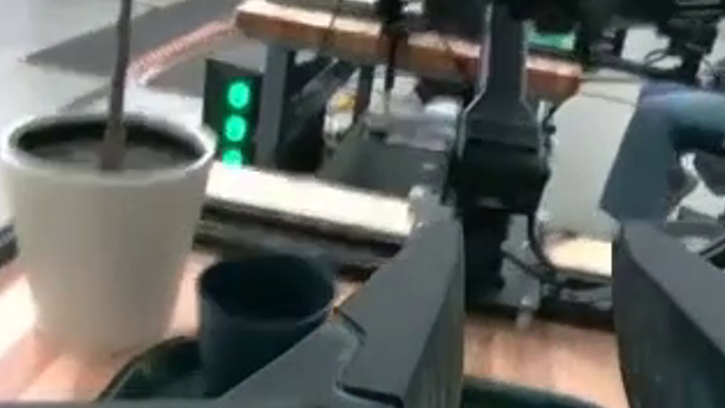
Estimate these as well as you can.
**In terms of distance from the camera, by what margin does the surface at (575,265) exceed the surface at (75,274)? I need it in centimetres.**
17.0 centimetres

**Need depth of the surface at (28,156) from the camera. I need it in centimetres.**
54.0 centimetres

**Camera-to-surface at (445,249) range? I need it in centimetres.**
9.3 centimetres

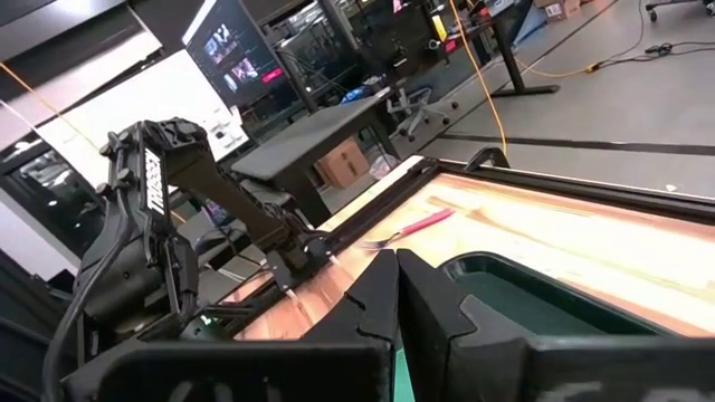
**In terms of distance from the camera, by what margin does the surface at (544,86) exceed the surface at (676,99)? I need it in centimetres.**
103.1 centimetres

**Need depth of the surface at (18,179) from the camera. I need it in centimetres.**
286.5 centimetres

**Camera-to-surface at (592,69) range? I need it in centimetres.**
296.2 centimetres

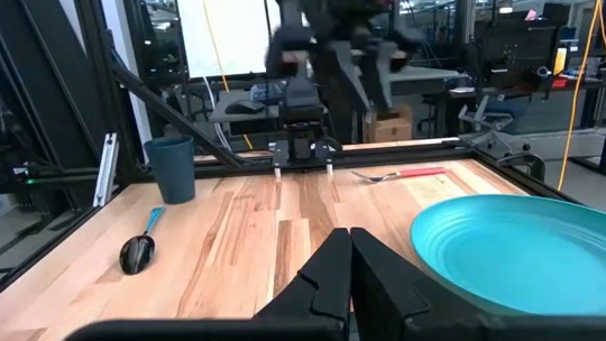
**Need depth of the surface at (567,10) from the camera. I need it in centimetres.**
209.7 centimetres

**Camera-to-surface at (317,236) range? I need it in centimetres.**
50.3 centimetres

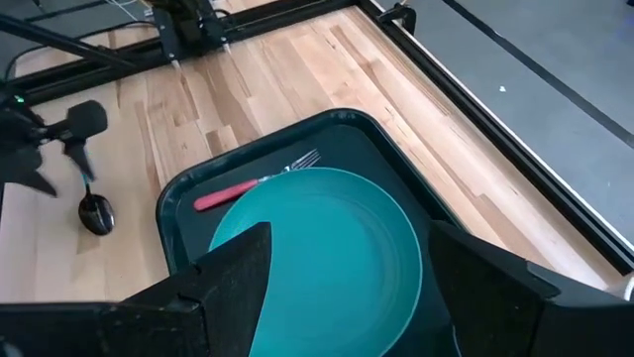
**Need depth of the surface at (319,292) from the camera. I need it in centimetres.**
38.5 centimetres

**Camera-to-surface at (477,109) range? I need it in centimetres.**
52.6 centimetres

